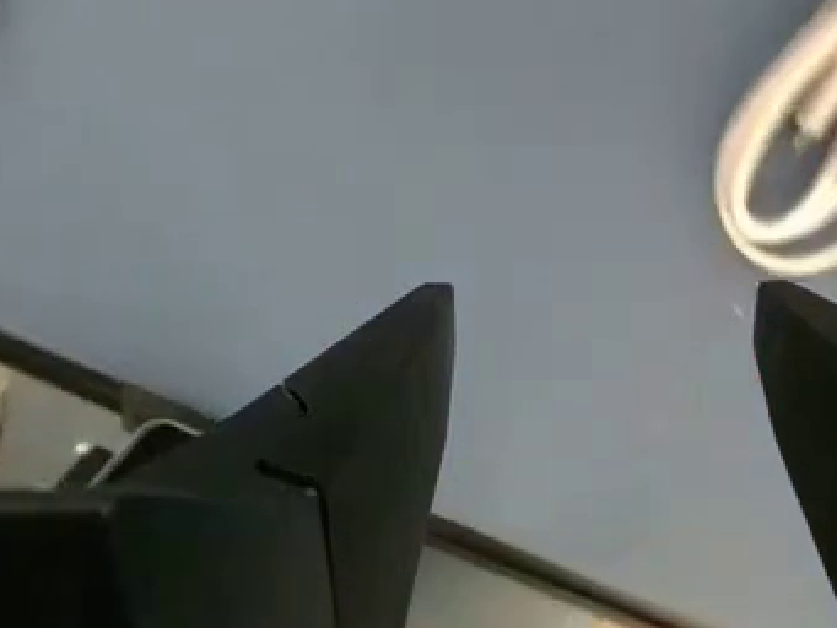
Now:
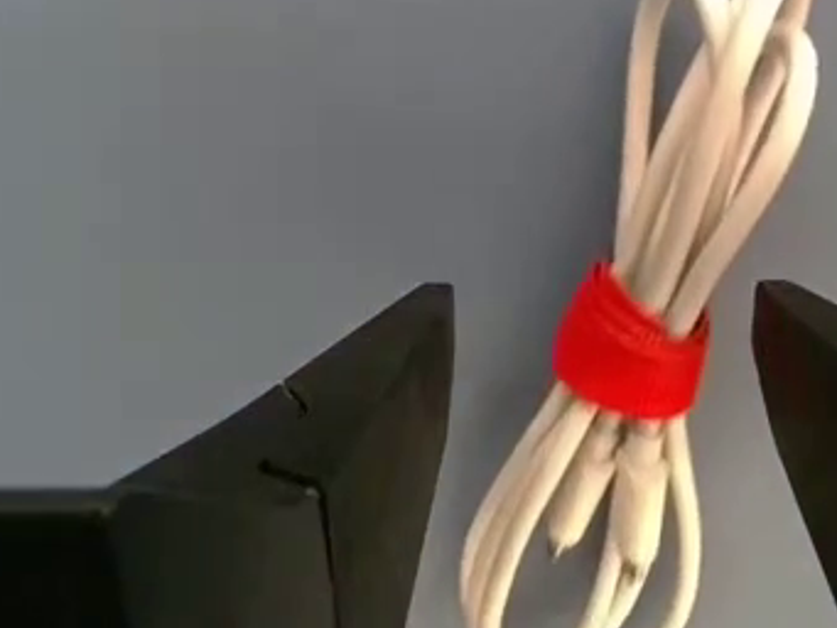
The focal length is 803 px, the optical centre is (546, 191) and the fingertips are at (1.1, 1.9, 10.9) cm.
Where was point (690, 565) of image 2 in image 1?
out of view
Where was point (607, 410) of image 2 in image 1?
out of view
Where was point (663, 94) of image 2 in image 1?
out of view
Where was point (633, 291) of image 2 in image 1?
out of view
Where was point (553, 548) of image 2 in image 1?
[795, 135]
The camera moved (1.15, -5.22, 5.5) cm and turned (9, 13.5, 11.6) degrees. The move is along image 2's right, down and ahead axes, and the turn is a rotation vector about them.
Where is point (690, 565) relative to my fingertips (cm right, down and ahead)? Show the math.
Match in image 1: out of view, so can't triangulate
Depth by eye ≈ 14.0 cm
Right of the camera = (x − centre x) × depth / focal length = (690 − 546) × 14.0 / 803 = 2.5 cm
Down from the camera = (y − centre y) × depth / focal length = (565 − 191) × 14.0 / 803 = 6.5 cm
Offset = (right, down, depth) − fingertips = (2.5, 6.5, 14.0) − (1.1, 1.9, 10.9) = (1.4, 4.6, 3.1) cm
Between the fingers? no
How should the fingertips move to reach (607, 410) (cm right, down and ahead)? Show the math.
Match in image 1: out of view, so can't triangulate
Depth by eye ≈ 11.2 cm
Right of the camera = (x − centre x) × depth / focal length = (607 − 546) × 11.2 / 803 = 0.9 cm
Down from the camera = (y − centre y) × depth / focal length = (410 − 191) × 11.2 / 803 = 3.1 cm
Offset = (right, down, depth) − fingertips = (0.9, 3.1, 11.2) − (1.1, 1.9, 10.9) = (-0.2, 1.2, 0.3) cm
Between the fingers? maybe
